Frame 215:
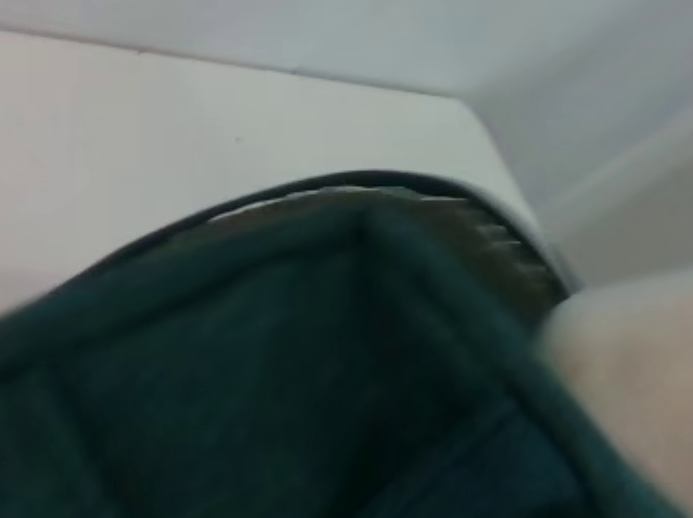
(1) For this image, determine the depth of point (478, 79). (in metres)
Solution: 0.866m
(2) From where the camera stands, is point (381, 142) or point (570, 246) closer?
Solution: point (381, 142)
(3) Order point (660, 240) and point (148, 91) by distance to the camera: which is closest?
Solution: point (148, 91)
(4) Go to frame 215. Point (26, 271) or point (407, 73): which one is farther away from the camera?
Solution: point (407, 73)
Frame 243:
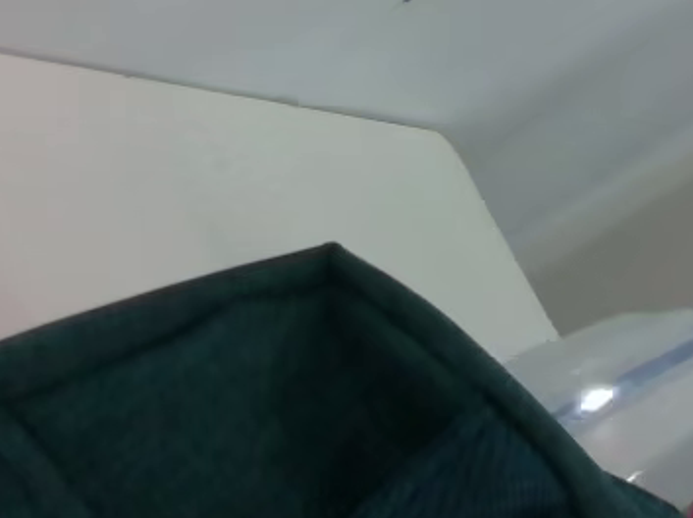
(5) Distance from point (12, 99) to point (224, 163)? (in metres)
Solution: 0.140m
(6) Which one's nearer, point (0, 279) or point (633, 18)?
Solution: point (0, 279)
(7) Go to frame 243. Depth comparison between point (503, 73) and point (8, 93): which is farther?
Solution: point (503, 73)
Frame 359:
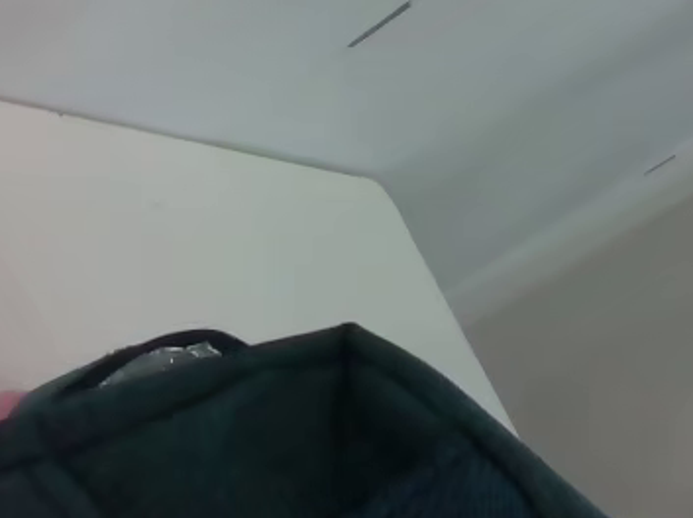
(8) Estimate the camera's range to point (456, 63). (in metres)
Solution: 0.761m
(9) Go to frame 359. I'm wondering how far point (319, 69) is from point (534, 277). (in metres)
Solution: 0.898m
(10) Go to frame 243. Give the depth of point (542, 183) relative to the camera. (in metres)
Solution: 1.202m
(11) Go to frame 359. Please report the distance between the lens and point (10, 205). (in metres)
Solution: 0.528m
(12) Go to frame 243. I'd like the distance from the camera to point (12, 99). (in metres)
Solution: 0.522m
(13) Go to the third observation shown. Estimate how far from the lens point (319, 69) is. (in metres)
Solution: 0.678m
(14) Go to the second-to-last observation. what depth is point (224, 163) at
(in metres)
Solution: 0.637m
